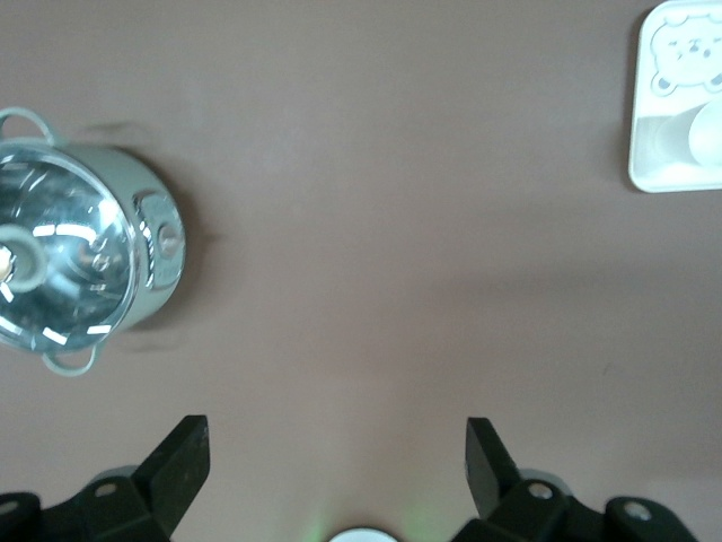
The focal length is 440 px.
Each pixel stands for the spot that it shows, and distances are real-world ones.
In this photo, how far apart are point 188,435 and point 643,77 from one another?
0.638 meters

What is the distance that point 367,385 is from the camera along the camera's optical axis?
2.139ft

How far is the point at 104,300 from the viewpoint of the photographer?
0.569 meters

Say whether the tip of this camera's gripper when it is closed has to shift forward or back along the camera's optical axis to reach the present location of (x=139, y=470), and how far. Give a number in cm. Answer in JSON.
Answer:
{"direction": "back", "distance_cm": 4.6}

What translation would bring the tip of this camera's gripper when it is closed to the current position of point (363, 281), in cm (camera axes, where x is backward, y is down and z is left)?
(-45.1, -5.4, -0.9)

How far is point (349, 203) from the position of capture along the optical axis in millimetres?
592

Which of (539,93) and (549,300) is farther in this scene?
(549,300)

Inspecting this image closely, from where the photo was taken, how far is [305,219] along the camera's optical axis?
60.0 cm

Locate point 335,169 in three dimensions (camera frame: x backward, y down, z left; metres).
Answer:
(-0.582, -0.141, 0.039)

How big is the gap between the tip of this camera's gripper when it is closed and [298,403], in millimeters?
525

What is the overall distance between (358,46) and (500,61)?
17.9 cm

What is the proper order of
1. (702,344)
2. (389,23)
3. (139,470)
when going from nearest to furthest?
(139,470) → (389,23) → (702,344)

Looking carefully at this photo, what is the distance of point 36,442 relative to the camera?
0.702 metres

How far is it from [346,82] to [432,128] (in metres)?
0.124

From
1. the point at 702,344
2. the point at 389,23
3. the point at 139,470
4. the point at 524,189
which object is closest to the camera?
the point at 139,470

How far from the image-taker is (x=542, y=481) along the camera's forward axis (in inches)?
4.49

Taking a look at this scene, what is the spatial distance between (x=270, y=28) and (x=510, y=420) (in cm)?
63.6

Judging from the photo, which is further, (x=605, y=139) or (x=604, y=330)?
(x=604, y=330)

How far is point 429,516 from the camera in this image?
2.295 ft

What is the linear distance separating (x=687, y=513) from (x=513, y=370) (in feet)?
1.203

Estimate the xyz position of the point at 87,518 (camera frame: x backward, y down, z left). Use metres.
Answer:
(-0.098, 0.055, 0.063)

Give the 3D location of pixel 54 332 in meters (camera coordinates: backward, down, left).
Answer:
(-0.537, 0.070, 0.384)

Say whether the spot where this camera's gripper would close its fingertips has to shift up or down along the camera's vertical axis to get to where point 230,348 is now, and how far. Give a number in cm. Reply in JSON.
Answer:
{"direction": "down", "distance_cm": 4.5}

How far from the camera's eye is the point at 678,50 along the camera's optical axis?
20.76 inches

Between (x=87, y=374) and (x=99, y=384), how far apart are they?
2.4 centimetres

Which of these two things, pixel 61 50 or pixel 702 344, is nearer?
pixel 61 50

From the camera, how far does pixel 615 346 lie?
0.619 meters
